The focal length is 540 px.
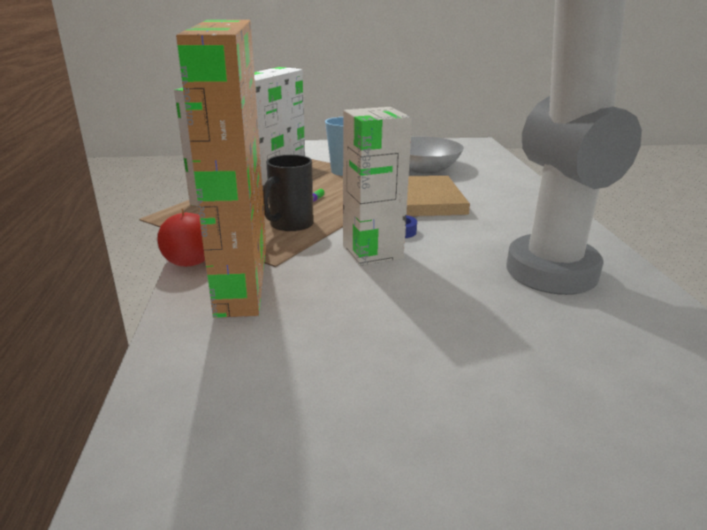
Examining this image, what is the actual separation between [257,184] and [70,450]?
0.842m

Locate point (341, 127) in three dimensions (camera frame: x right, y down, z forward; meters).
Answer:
(-0.023, -0.262, 1.032)

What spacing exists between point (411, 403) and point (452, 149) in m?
0.761

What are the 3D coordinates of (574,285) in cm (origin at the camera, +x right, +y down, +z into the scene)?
(27.7, 2.6, 67.9)

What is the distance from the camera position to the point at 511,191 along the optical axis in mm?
1027

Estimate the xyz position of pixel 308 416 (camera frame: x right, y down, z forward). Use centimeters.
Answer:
(-4.1, 13.8, 49.2)

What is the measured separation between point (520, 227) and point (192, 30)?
1.891 ft

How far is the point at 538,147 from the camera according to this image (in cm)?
65.7

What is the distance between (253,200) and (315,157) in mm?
620

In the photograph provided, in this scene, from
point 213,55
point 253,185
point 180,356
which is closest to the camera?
point 213,55

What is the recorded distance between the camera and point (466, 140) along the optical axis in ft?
4.415

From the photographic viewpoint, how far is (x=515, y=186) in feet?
3.442

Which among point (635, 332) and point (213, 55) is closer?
point (213, 55)

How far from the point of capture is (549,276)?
67.8cm

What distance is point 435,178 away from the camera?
1012 mm

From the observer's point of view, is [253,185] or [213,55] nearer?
[213,55]

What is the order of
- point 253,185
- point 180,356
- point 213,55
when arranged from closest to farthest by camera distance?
point 213,55, point 180,356, point 253,185

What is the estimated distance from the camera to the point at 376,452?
456 millimetres

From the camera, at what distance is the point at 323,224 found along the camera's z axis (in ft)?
2.852

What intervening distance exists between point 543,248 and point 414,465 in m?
0.367

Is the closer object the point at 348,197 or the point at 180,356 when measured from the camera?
the point at 180,356

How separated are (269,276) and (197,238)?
0.106 meters

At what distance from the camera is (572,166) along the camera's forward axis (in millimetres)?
612
